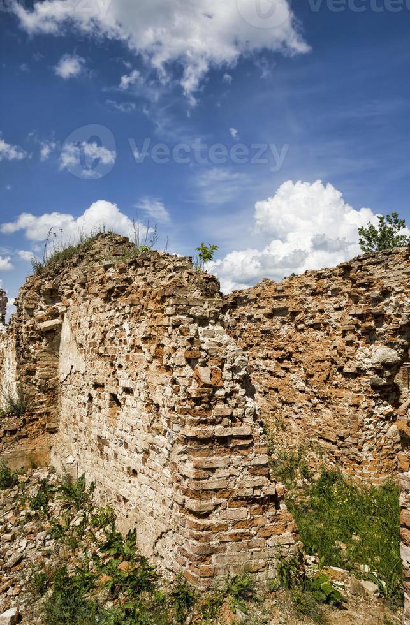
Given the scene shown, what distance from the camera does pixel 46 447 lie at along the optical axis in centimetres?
761

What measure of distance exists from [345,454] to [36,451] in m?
5.83

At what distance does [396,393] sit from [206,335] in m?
4.66

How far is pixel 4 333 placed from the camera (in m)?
11.2

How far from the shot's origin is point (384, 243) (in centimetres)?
2080

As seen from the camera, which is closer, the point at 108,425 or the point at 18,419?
the point at 108,425

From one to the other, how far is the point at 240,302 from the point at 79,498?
5680mm

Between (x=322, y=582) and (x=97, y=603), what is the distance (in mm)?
2197

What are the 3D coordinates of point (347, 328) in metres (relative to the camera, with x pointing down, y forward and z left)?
(0.29, 7.18, -2.66)

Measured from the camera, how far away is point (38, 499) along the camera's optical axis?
19.6 feet

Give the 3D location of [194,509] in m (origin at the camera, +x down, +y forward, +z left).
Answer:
(1.87, 3.67, 0.10)

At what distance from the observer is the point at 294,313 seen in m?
8.27

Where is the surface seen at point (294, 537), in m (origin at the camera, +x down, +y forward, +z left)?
(2.29, 3.92, -0.91)

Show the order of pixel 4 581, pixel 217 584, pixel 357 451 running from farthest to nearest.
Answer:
1. pixel 357 451
2. pixel 4 581
3. pixel 217 584

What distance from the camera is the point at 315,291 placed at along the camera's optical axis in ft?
25.7

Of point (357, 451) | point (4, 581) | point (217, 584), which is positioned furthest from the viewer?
point (357, 451)

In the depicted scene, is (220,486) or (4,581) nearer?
(220,486)

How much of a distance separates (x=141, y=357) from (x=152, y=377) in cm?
36

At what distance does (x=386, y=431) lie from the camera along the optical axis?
682cm

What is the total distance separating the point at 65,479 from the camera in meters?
6.45

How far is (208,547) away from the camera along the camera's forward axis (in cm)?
362

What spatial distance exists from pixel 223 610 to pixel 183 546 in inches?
24.4

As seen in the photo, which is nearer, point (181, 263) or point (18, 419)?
point (181, 263)
